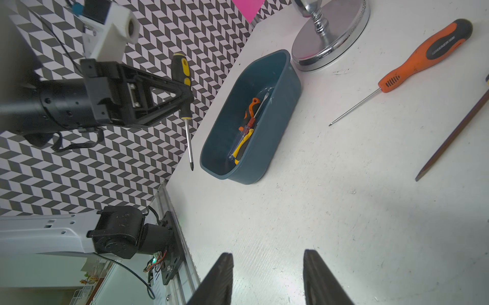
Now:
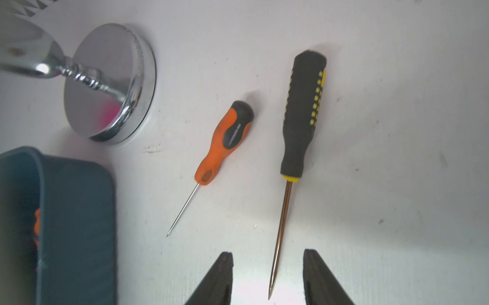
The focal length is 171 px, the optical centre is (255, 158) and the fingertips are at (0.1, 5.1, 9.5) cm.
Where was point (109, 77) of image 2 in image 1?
[329, 29]
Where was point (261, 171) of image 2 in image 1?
[456, 84]
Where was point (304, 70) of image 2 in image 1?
out of view
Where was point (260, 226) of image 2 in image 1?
[430, 127]
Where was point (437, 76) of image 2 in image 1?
out of view
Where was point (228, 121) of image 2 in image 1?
[444, 32]
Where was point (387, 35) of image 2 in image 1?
out of view
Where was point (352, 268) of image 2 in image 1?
out of view
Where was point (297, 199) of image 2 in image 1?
out of view
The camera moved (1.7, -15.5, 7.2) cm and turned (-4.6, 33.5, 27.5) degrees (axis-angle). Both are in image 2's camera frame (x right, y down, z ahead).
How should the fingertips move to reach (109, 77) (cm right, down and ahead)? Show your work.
In image 1: (329, 29)
Lens distortion: small, but non-square pixels can throw off triangulation
Depth ≈ 21.3 cm
Right of the camera ≈ -18.4 cm
Down from the camera ≈ -9.5 cm
Offset = (right, down, depth) - fingertips = (-18.4, -9.5, 21.3) - (0.1, 5.1, 9.5) = (-18.5, -14.6, 11.8) cm
Is that point where the fingertips would close? no
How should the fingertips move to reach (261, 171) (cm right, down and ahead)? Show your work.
In image 1: (456, 84)
Lens distortion: small
Corrected for the turn = (456, 84) rotated by (4.6, -33.5, -27.5) degrees = (271, 49)
Shift in y = 49 - 171 = -122 px
Pixels from centre = 49 - 158 = -109 px
Depth = (focal length × move down - pixels from centre × move ahead) / shift = (171 × (-15.5) - (-109) × 7.2) / (-122) = (-2650.5 - (-784.8)) / (-122) = -1865.7 / (-122) = 15.3 cm
Right of the camera ≈ 0.5 cm
Down from the camera ≈ 1.0 cm
Offset = (right, down, depth) - fingertips = (0.5, 1.0, 15.3) - (0.1, 5.1, 9.5) = (0.4, -4.1, 5.8) cm
Is that point where the fingertips would close? no
